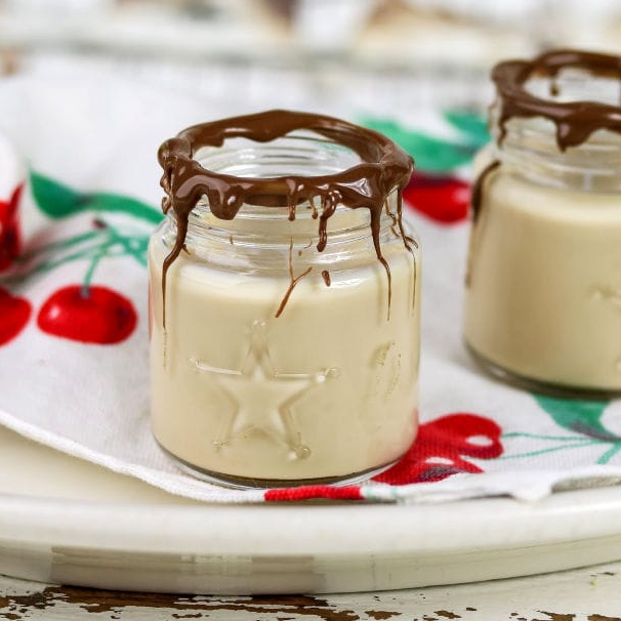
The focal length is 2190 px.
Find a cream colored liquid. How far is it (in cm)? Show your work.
Location: (284, 367)
Endpoints: (151, 367), (417, 367)
Size in pixels = 417 - 151 = 266 px
Physical size ≈ 5.5 cm
Distance = focal length * physical size / size in pixels = 2190 * 5.5 / 266 = 45.3 cm
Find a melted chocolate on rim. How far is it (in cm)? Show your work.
Location: (283, 189)
Endpoints: (162, 178), (408, 176)
Size in pixels = sqrt((408 - 162)^2 + (178 - 176)^2) = 246 px
Physical size ≈ 5.1 cm
Distance = focal length * physical size / size in pixels = 2190 * 5.1 / 246 = 45.4 cm
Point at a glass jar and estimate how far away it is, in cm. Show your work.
Location: (285, 300)
Endpoints: (282, 113), (285, 485)
Size in pixels = sqrt((285 - 282)^2 + (485 - 113)^2) = 372 px
Physical size ≈ 7.7 cm
Distance = focal length * physical size / size in pixels = 2190 * 7.7 / 372 = 45.3 cm
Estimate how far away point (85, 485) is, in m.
0.47
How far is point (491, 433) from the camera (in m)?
0.49
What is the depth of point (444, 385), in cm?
52.0
